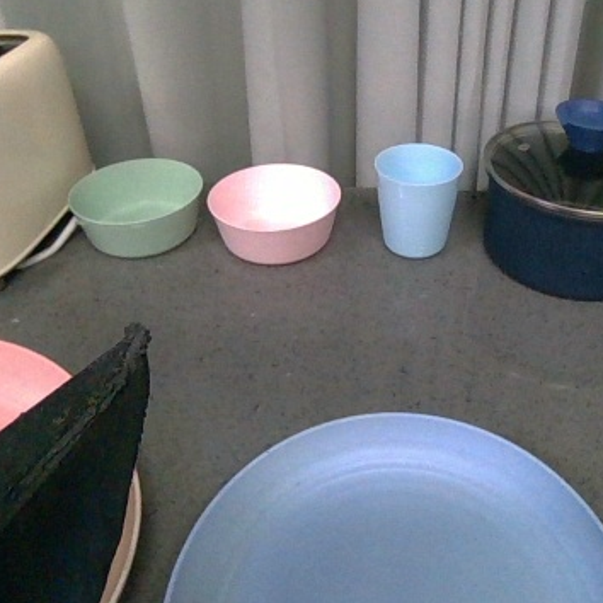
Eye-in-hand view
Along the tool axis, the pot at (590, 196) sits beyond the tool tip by 37.8 cm.
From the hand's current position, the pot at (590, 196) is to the right.
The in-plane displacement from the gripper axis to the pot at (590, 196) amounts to 16.0 cm right and 18.4 cm down.
